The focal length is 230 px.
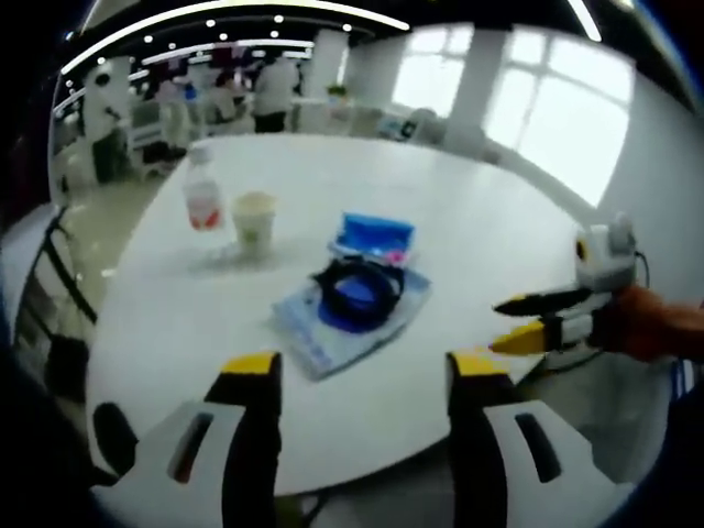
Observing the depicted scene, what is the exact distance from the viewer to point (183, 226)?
34.3 cm

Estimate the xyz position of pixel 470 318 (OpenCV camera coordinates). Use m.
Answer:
(0.168, 0.091, 0.322)

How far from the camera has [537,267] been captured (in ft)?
1.61

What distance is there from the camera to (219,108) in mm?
1608

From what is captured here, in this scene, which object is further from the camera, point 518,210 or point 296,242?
point 518,210

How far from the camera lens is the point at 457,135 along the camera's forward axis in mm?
1412

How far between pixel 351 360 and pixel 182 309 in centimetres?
22.2

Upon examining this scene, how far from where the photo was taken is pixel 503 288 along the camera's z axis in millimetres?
395

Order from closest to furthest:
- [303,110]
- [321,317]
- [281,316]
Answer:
1. [281,316]
2. [321,317]
3. [303,110]

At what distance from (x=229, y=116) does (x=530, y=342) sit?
8.639 ft

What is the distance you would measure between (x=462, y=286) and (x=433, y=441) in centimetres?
26.1

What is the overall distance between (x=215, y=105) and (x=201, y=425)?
250.9 centimetres

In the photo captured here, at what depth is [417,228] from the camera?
0.49m

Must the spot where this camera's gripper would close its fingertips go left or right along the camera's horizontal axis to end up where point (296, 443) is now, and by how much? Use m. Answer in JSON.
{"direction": "left", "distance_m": 0.056}

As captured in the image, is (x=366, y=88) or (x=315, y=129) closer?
(x=315, y=129)

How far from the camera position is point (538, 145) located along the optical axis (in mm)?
1792

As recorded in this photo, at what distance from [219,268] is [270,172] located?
373 mm

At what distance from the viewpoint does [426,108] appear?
2.51m

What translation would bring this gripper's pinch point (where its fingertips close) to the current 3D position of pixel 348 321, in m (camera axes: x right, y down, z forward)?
(-0.012, 0.023, 0.144)

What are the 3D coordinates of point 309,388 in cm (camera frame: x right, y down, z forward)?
(-5.1, 13.2, 20.7)

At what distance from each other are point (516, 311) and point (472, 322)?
3.40 inches

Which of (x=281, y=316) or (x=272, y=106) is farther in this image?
(x=272, y=106)

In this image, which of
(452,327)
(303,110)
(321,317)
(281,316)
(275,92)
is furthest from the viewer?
(303,110)

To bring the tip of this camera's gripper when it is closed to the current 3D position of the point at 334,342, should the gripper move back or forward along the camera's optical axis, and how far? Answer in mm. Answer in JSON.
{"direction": "forward", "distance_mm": 125}

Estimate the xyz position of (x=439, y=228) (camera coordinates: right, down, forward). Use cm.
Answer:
(18.1, -6.9, 51.2)

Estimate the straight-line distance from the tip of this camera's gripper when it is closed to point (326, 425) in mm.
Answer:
126

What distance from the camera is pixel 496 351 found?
0.520 ft
